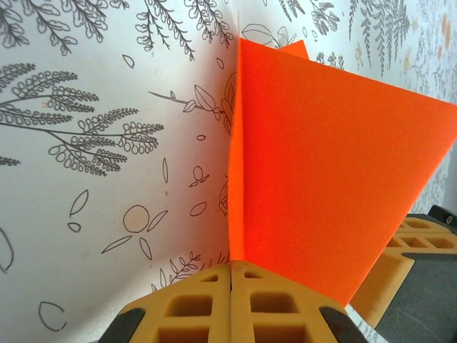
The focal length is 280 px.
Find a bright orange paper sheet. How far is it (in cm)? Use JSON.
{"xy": [337, 149], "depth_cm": 9.4}
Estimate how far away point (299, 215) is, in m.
0.105
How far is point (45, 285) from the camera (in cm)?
7.5
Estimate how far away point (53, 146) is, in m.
0.072
